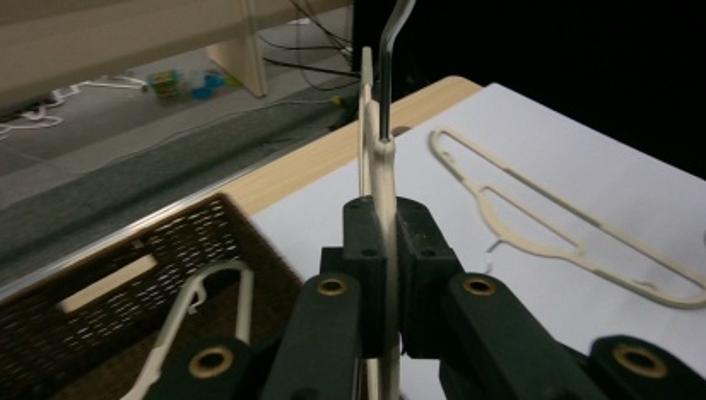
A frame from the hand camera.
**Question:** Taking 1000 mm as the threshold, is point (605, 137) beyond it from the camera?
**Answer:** no

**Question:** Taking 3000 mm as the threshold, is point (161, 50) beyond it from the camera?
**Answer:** no

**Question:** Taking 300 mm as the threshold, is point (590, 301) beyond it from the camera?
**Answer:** yes

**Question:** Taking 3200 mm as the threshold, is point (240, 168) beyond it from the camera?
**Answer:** no

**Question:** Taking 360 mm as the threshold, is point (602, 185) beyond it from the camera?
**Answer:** yes

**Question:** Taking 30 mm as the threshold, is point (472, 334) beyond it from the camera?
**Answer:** yes

